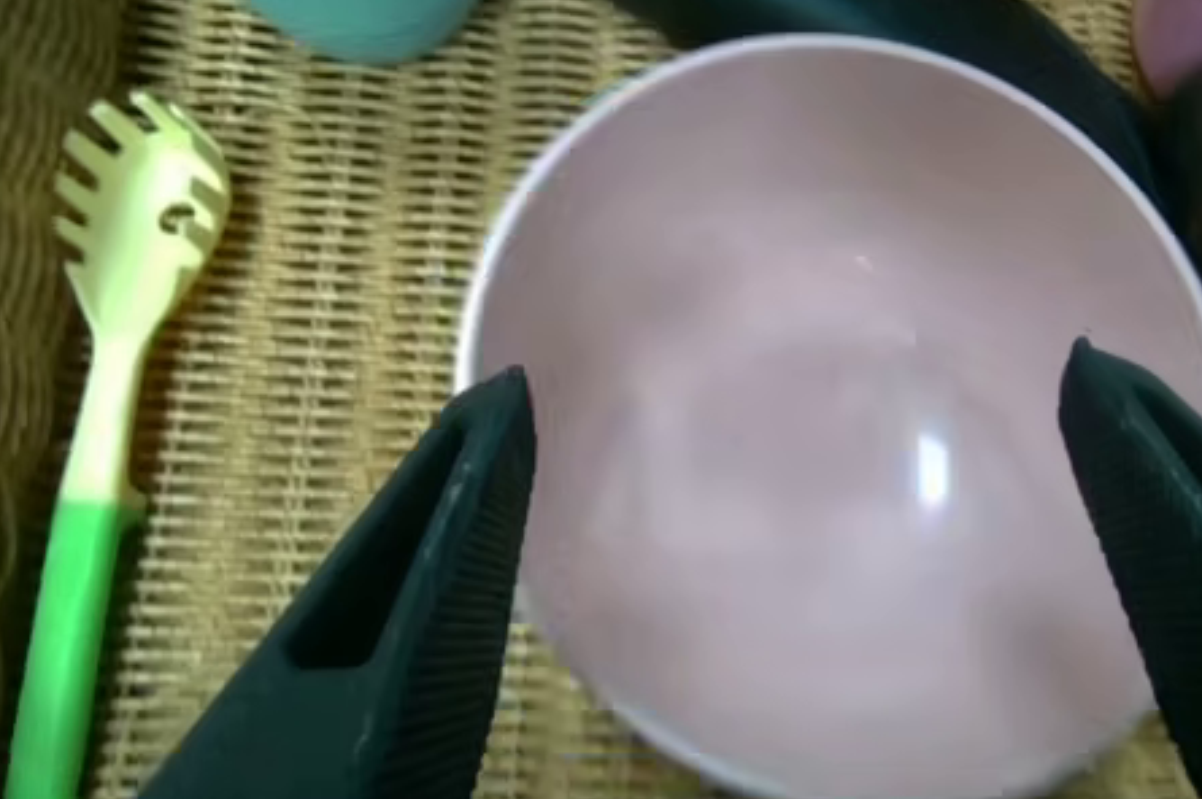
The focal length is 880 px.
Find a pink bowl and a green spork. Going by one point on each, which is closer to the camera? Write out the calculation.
Pink bowl: pixel (822, 419), depth ≈ 23.9 cm
Green spork: pixel (98, 446), depth ≈ 20.2 cm
Depths: 20.2 < 23.9
Answer: green spork
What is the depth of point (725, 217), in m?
0.214
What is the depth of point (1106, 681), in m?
0.166
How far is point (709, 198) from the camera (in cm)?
20.7
